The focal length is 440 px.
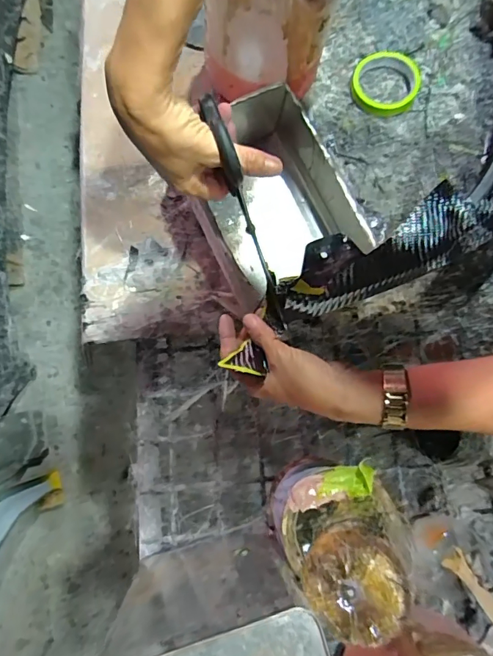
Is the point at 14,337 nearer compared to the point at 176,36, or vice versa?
the point at 176,36

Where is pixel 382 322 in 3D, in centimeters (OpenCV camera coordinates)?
(17.8, -0.8, 58.2)

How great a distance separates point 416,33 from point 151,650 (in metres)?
0.798

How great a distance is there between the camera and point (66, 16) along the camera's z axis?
1.529 metres

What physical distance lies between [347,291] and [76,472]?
1.109 metres

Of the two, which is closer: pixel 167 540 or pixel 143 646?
pixel 143 646

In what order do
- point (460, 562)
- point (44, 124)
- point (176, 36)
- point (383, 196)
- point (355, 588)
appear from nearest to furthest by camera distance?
1. point (176, 36)
2. point (355, 588)
3. point (460, 562)
4. point (383, 196)
5. point (44, 124)

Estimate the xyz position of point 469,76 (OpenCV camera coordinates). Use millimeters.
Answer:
(324, -366, 631)

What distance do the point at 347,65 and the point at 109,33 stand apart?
367mm

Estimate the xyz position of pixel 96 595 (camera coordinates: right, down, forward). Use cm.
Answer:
(-39.4, 70.4, 119.4)

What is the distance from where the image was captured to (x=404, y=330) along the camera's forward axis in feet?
1.911

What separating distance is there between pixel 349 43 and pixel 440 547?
69.1 centimetres

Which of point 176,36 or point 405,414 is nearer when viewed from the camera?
point 176,36

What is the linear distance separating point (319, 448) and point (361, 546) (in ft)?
0.785

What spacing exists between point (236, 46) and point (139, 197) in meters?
0.221

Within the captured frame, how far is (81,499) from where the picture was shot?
1223 mm

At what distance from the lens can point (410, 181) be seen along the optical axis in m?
0.611

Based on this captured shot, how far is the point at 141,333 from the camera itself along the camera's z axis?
1.828ft

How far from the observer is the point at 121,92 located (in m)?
0.290

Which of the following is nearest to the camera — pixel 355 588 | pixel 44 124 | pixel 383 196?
pixel 355 588

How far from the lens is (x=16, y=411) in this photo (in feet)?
4.079

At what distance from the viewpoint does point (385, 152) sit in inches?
24.22

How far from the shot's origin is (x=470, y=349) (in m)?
0.586
